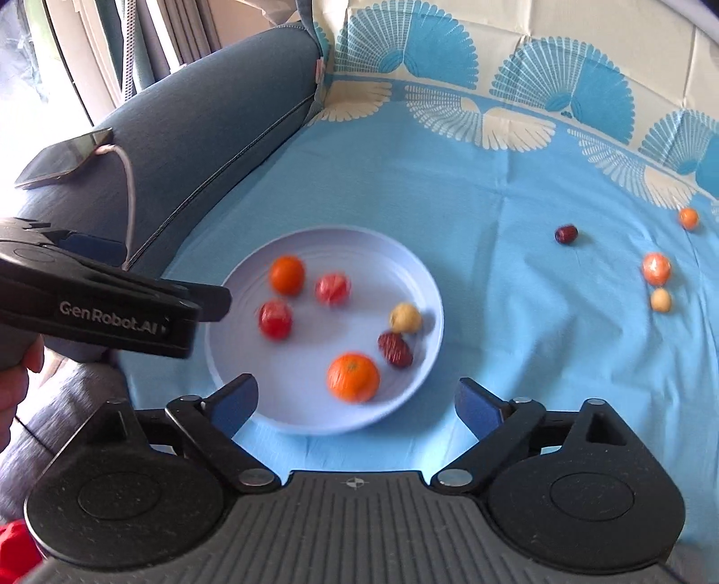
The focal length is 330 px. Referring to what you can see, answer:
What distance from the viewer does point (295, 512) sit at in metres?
0.048

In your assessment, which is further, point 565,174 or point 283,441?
point 565,174

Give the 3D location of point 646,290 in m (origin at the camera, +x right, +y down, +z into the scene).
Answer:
(0.327, -0.011, 0.275)

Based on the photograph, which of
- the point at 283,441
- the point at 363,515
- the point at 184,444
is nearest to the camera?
the point at 363,515

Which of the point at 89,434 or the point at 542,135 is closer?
the point at 89,434

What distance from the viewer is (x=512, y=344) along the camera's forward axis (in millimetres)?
259

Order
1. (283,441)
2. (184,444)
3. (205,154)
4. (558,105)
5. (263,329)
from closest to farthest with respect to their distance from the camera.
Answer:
(184,444) < (283,441) < (263,329) < (205,154) < (558,105)

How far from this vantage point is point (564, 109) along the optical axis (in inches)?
17.03

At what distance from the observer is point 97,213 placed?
24.9 centimetres

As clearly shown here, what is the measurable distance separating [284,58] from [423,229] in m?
0.393

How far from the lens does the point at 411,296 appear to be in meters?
0.288

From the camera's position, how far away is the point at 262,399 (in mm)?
249

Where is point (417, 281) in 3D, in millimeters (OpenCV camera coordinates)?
(52, -17, 289)

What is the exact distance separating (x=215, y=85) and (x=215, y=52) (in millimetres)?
152

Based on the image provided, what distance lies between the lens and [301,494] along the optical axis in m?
0.053

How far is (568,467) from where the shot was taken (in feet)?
0.173

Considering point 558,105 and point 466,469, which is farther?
point 558,105

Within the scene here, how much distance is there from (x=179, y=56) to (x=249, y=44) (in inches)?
12.84

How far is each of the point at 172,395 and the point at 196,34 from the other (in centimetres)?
98.7

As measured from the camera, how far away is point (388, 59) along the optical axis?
1.608 feet

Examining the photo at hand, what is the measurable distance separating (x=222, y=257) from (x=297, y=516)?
0.329m

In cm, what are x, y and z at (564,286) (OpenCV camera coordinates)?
(20.7, -1.4, 29.1)

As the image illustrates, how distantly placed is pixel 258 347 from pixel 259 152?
12.64 inches
